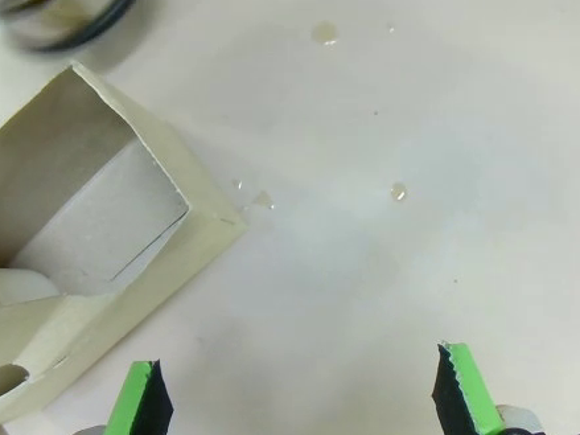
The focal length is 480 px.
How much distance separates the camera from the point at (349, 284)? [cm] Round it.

24

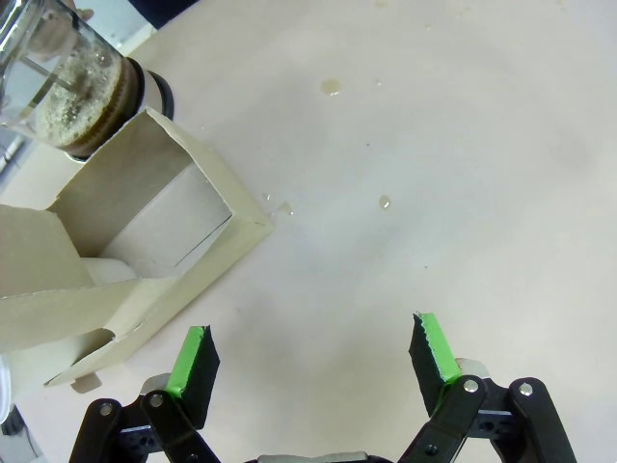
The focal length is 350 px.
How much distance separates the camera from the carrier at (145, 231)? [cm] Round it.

26

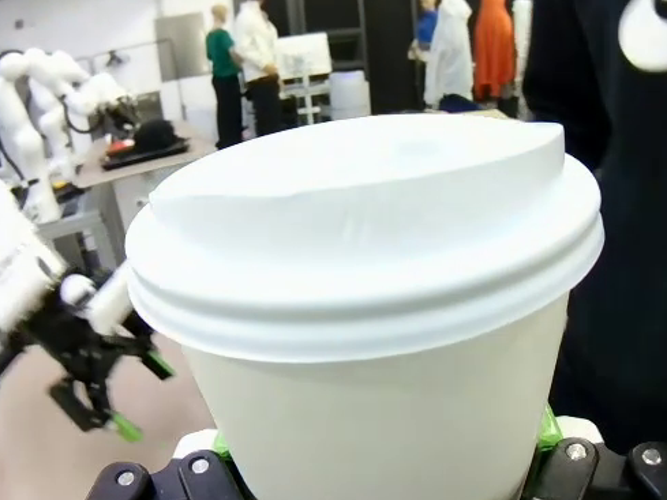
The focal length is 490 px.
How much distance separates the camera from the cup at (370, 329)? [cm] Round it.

6

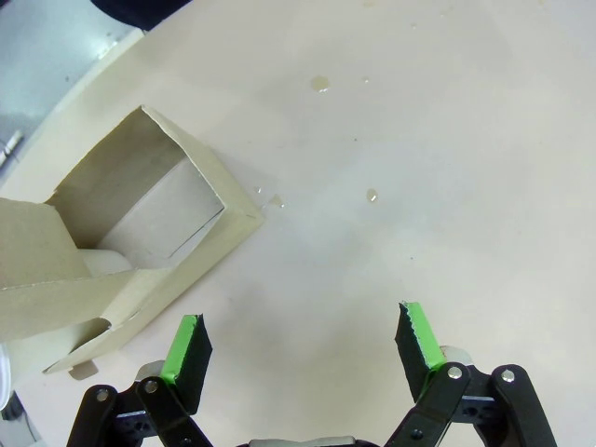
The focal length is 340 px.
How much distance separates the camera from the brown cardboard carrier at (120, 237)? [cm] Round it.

26

